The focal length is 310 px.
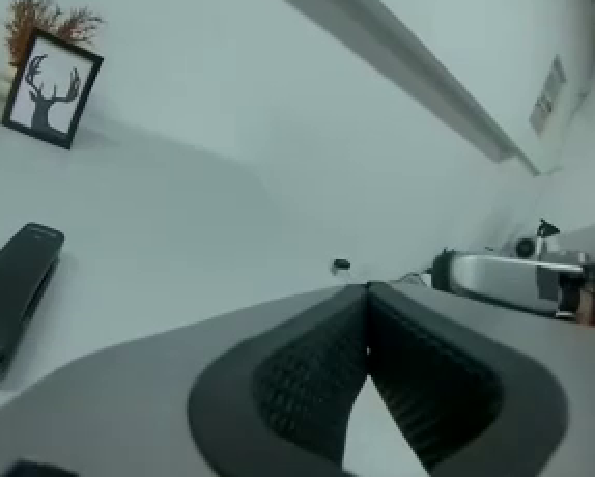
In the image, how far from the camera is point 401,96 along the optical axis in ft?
3.88

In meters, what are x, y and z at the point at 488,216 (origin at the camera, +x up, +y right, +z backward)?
(0.104, 1.452, -2.141)

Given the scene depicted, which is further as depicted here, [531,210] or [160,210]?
[531,210]

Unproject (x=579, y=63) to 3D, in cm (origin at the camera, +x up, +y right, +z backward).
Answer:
(126.6, 221.0, -155.3)

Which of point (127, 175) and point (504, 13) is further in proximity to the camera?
point (504, 13)

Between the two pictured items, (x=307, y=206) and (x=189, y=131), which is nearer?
(x=189, y=131)

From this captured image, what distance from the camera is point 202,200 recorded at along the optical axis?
28.42 inches

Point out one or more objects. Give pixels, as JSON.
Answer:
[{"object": "telephone", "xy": [3, 299]}]

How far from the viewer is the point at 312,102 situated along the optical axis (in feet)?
3.37

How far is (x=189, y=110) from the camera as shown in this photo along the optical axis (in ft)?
2.86

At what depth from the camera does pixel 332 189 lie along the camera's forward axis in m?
1.30

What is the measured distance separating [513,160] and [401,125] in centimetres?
127.1

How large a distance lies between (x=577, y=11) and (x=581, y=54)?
1.438 ft

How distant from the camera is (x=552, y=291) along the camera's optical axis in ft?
0.44

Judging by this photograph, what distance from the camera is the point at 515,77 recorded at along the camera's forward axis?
1256 millimetres

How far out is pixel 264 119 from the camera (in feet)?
3.24

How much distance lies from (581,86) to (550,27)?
3.511ft

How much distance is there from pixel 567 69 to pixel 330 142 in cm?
202.0
